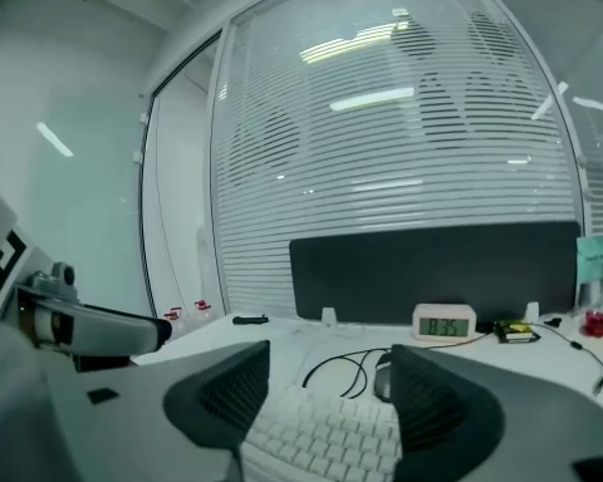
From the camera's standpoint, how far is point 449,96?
1.207 ft

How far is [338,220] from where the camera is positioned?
53.2cm

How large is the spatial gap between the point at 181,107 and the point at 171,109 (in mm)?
147

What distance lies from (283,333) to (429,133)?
2.225ft

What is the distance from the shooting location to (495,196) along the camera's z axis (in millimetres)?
329

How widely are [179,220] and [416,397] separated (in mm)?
2106

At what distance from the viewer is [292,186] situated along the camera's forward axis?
23.65 inches

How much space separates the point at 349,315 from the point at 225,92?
1.08 m

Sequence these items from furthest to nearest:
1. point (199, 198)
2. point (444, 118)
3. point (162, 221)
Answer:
point (199, 198) > point (162, 221) > point (444, 118)

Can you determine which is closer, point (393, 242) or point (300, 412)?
point (300, 412)

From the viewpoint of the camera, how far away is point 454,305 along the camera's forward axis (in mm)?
329

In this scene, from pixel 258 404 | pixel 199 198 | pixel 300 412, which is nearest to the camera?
pixel 258 404

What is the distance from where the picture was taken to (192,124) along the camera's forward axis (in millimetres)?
1877

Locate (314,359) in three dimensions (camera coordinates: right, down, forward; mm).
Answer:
(23, 249, 356)

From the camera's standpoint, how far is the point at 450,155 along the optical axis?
15.05 inches

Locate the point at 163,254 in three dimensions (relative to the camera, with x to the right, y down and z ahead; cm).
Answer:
(-124.4, 10.5, 155.1)

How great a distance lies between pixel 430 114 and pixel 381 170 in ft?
0.72

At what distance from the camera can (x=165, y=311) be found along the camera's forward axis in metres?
1.44

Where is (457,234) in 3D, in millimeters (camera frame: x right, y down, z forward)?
(347, -20, 340)

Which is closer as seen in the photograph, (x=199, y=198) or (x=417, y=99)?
(x=417, y=99)

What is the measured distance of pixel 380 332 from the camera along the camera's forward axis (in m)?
0.42

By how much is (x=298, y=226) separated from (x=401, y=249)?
314 mm

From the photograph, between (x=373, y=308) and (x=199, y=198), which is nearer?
(x=373, y=308)
